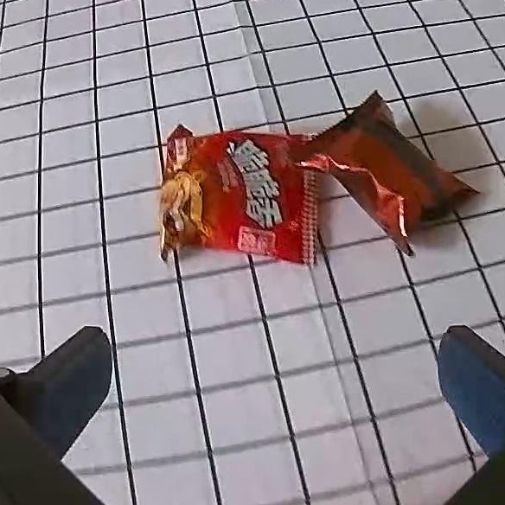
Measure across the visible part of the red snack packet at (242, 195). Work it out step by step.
True size ≈ 10.2 cm
Endpoints: (160, 191), (316, 199)
Size in the image = √((316 - 160)² + (199 - 191)²) = 156 px
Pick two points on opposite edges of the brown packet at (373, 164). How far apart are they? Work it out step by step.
True size ≈ 8.9 cm
Endpoints: (334, 125), (431, 221)
Size in the image = √((431 - 334)² + (221 - 125)²) = 136 px
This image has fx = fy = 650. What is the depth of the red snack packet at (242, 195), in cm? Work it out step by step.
Distance from the camera = focal length · true size / size in the image = 650 · 10.2 / 156 = 42.5 cm
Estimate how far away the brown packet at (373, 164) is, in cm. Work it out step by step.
Distance from the camera = focal length · true size / size in the image = 650 · 8.9 / 136 = 42.5 cm
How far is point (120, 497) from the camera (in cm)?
32.8
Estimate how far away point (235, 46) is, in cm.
53.7
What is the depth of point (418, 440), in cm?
34.1
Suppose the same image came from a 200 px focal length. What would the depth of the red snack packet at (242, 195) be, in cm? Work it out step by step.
Distance from the camera = focal length · true size / size in the image = 200 · 10.2 / 156 = 13.1 cm
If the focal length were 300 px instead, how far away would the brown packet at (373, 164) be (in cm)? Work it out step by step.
Distance from the camera = focal length · true size / size in the image = 300 · 8.9 / 136 = 19.6 cm
